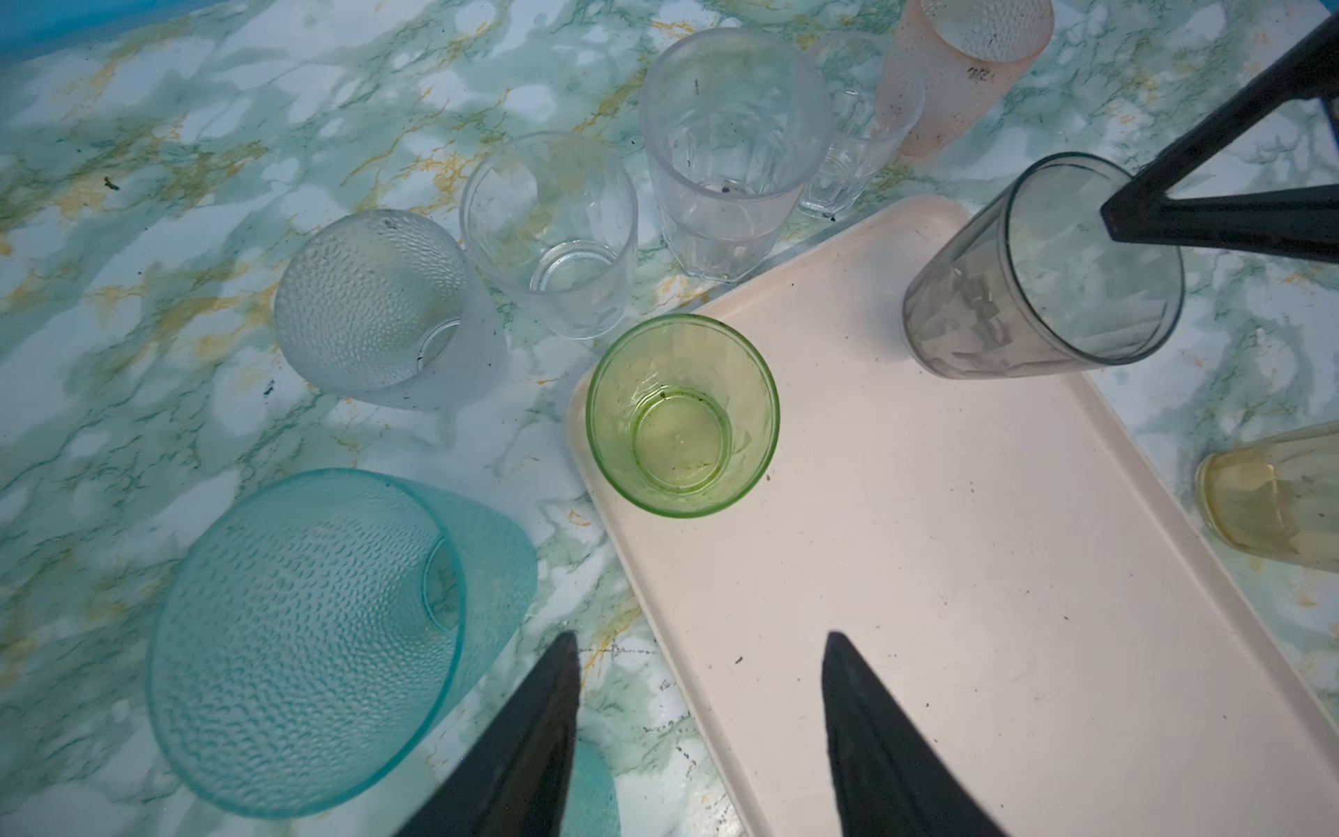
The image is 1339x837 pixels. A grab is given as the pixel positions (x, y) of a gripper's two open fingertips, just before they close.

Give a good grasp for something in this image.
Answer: [[587, 377], [781, 411]]

